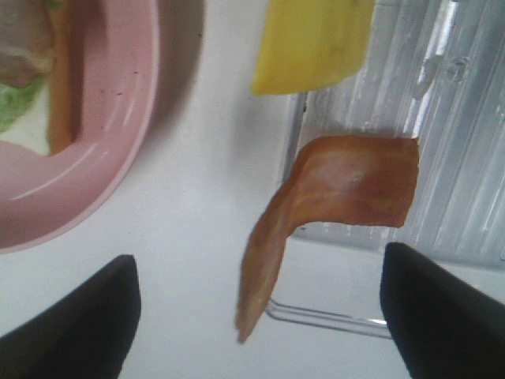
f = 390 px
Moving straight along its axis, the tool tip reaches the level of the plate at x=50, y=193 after 3.2 in.
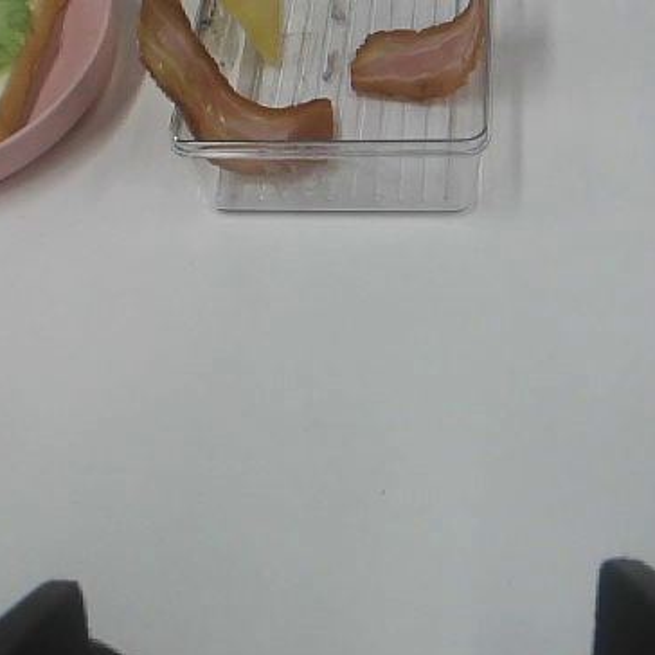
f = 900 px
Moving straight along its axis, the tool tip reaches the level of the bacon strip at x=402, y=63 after 13.8 in.
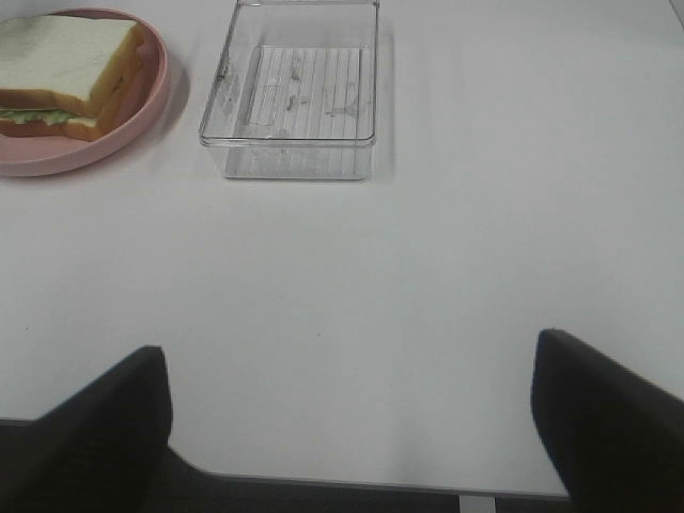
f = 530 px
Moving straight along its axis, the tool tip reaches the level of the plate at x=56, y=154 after 12.4 in.
